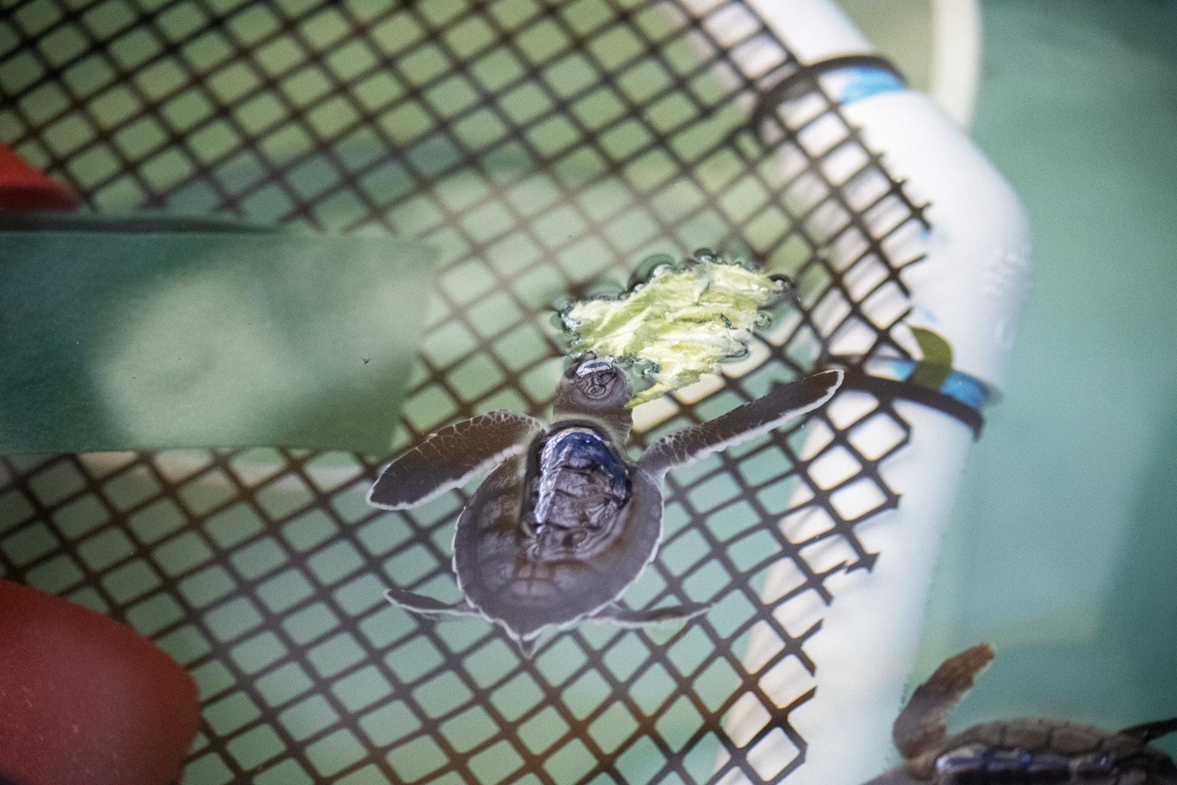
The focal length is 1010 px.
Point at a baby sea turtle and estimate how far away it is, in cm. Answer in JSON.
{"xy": [565, 500], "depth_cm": 19.5}
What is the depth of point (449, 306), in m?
0.232
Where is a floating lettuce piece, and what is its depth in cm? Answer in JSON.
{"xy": [677, 320], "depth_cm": 21.3}
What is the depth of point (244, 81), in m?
0.259
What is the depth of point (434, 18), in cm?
25.7
